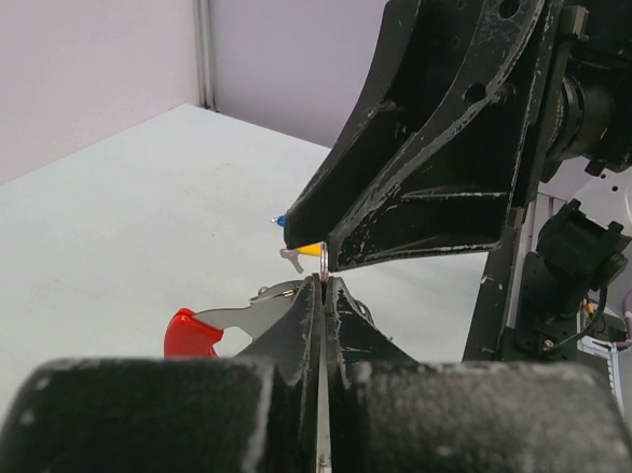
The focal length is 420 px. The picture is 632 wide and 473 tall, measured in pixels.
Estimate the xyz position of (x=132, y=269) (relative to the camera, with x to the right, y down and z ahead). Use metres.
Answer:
(-0.234, 0.042, 0.542)

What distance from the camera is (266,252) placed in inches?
23.13

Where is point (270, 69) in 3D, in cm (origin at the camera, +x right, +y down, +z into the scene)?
(-9.8, -35.7, 89.9)

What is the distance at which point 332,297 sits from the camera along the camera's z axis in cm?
12.0

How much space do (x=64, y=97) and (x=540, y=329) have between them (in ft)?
2.584

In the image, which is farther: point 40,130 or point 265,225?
point 40,130

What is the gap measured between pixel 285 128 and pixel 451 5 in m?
0.802

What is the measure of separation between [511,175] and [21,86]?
71.9cm

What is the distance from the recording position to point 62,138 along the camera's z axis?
71.5 cm

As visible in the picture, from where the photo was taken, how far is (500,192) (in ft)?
0.557

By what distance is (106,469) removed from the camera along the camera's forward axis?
30mm

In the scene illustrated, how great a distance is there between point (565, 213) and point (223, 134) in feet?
2.077

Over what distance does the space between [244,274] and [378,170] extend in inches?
15.45

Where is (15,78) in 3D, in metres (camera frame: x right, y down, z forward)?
(-0.436, -0.230, 0.618)

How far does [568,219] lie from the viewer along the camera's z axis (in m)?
0.470

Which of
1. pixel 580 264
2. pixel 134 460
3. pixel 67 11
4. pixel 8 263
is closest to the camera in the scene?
pixel 134 460

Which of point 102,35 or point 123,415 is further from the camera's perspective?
point 102,35

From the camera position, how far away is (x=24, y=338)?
0.452 meters

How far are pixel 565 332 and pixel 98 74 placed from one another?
2.697ft

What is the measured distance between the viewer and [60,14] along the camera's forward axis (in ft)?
2.105

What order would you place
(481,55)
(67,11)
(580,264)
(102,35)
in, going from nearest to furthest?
1. (481,55)
2. (580,264)
3. (67,11)
4. (102,35)

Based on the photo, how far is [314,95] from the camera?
0.882 metres
